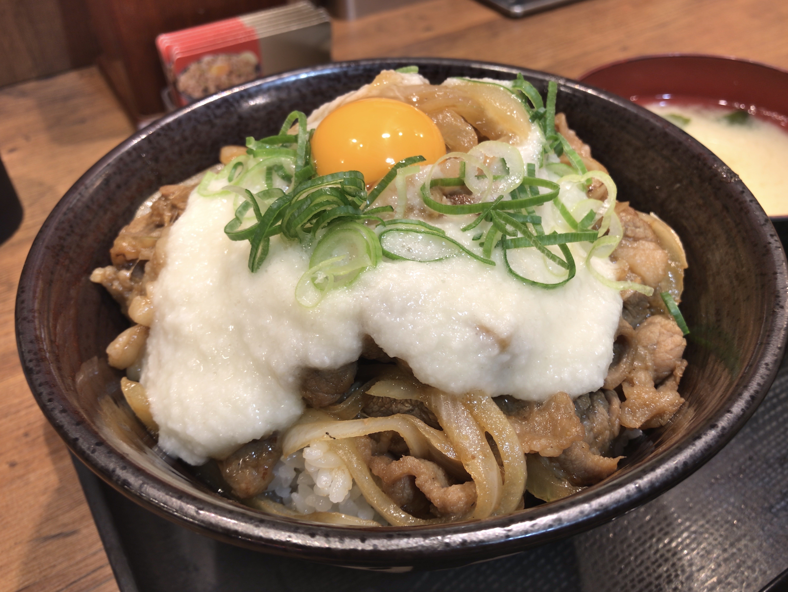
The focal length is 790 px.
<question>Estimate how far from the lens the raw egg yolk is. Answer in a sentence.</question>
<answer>The camera is 20.1 cm from the raw egg yolk.</answer>
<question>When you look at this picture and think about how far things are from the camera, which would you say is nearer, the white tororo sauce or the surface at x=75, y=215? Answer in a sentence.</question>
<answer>The white tororo sauce is closer.</answer>
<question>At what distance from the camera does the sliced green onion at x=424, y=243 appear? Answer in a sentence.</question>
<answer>I'd estimate 18.8 cm.</answer>
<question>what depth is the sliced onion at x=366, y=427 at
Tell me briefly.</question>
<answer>Roughly 19.0 cm from the viewpoint.</answer>
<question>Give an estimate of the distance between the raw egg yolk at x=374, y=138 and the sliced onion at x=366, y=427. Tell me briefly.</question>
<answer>Close to 7.2 cm.</answer>
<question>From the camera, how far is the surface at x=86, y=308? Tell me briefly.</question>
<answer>21.3 cm.</answer>
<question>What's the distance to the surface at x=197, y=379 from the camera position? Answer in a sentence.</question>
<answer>The depth is 19.2 cm.</answer>
